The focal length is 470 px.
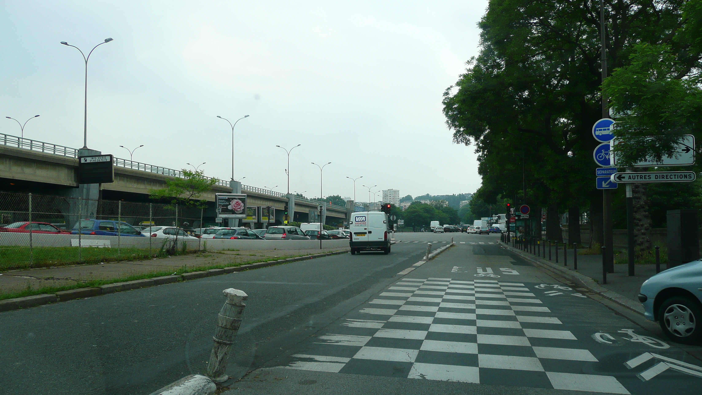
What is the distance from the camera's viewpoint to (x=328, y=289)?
36.3 ft

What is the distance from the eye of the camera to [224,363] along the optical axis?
14.5 feet

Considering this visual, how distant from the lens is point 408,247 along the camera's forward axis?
35.5 metres

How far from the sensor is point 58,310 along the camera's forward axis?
7.92 meters

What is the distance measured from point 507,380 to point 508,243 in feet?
134

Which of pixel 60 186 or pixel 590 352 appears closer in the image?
pixel 590 352

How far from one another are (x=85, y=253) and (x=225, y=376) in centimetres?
1307

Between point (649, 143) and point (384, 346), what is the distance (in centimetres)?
695

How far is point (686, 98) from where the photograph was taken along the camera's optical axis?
7.98 m

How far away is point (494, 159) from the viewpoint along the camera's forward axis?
35.1m

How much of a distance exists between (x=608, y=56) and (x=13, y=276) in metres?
22.7

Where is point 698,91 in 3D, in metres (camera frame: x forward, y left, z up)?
(8.13, -6.00, 1.83)

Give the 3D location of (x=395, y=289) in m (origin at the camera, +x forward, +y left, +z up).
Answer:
(11.29, -1.06, -2.20)

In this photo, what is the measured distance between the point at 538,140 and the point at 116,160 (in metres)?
36.9

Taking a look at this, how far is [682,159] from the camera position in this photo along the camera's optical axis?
1105cm

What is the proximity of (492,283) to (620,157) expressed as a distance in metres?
4.77

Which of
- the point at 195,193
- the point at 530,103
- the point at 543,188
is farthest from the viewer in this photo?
the point at 195,193

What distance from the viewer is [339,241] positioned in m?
35.8

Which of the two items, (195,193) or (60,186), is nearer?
(60,186)

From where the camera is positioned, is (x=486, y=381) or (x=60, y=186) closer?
(x=486, y=381)

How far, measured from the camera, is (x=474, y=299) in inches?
388

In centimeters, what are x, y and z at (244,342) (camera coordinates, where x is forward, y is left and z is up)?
(597, 135, -185)

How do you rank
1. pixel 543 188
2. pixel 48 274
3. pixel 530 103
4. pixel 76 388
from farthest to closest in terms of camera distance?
pixel 543 188 → pixel 530 103 → pixel 48 274 → pixel 76 388
